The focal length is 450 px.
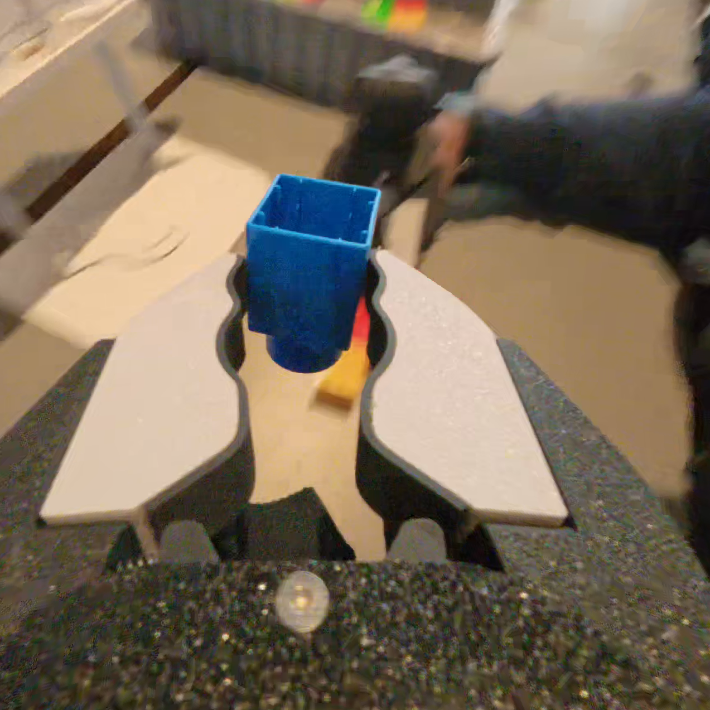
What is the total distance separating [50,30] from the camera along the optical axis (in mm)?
249

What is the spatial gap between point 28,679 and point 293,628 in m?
0.026

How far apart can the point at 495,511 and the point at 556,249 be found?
0.447m

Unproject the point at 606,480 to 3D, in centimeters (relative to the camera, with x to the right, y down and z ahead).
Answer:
(3.6, 1.7, 7.3)

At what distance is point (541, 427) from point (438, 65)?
46.8cm

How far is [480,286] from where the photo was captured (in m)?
0.423

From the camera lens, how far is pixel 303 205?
13.3 centimetres

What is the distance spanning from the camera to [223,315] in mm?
96

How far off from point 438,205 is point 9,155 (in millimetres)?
423

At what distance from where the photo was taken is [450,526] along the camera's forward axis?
0.069m

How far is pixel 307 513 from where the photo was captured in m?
0.319

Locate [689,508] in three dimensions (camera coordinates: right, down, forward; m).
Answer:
(0.241, 0.107, 0.375)

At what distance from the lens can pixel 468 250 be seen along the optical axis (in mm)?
438

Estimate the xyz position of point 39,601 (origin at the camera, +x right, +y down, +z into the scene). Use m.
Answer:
(-0.037, 0.028, 0.053)

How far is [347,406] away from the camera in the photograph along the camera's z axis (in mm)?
354

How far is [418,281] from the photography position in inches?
4.37
